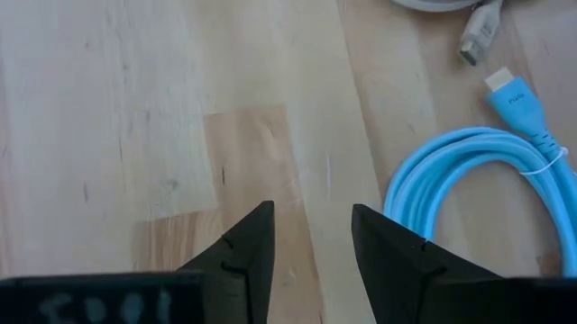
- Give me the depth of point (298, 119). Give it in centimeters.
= 16.0
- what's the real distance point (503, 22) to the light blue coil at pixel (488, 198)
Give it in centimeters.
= 12.0
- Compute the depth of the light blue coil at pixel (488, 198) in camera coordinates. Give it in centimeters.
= 17.4
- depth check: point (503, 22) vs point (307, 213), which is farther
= point (503, 22)
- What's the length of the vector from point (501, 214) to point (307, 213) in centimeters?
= 12.0
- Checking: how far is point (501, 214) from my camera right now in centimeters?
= 17.4
